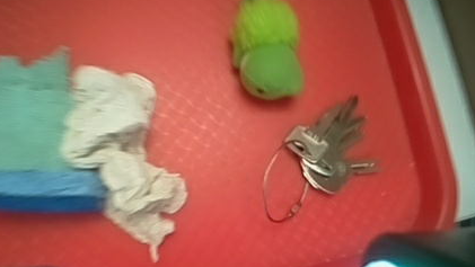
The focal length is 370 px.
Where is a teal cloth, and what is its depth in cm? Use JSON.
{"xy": [1, 123], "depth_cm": 21.3}
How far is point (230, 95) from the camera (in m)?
0.24
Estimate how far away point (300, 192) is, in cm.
23.4
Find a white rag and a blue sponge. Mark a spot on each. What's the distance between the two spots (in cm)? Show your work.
White rag: at (108, 119), depth ~ 19.0 cm
Blue sponge: at (73, 190), depth ~ 19.1 cm
Offset in the image plane ~ 4.1 cm
Depth offset = 19.1 - 19.0 = 0.1 cm
Total distance = sqrt(offset in the image plane**2 + depth offset**2) = sqrt(4.1**2 + 0.1**2) = 4.1 cm
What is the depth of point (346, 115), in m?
0.24
